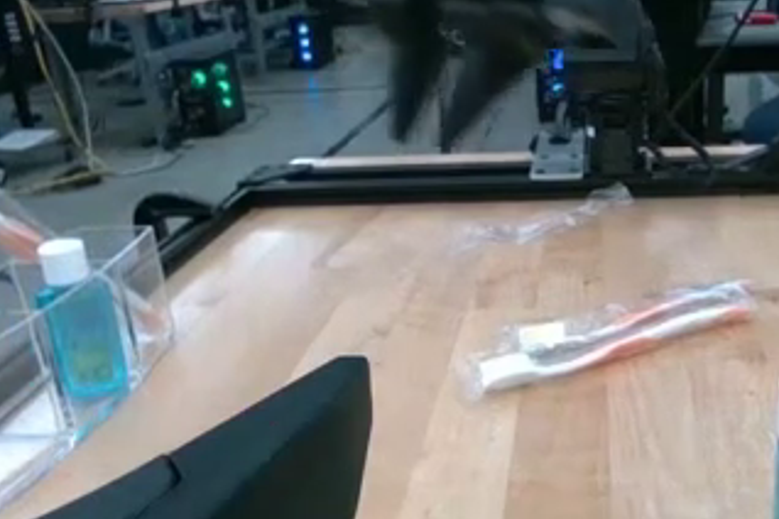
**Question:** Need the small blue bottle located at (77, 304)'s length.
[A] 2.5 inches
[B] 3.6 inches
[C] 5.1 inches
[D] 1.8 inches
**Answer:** B

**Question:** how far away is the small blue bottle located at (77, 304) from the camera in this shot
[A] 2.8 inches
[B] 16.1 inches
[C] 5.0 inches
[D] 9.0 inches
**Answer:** B

